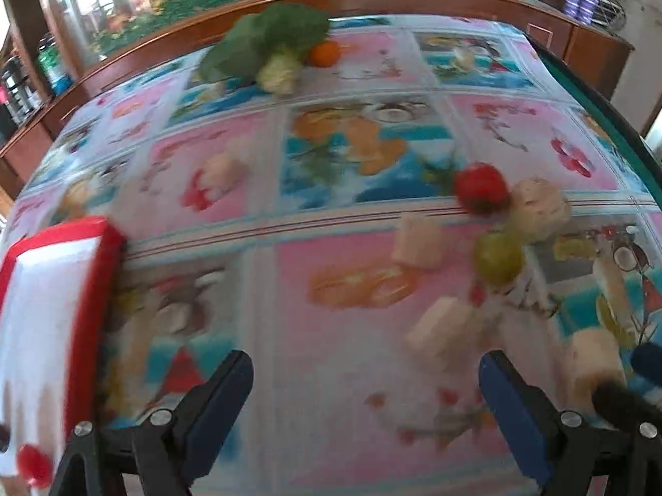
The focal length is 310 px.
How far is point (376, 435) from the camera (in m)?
0.12
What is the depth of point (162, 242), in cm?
17.0
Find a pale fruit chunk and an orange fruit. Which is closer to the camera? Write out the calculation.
Pale fruit chunk: at (417, 238), depth ≈ 14.0 cm
Orange fruit: at (322, 55), depth ≈ 26.1 cm
Depths: 14.0 < 26.1
Closer: pale fruit chunk
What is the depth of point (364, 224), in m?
0.17
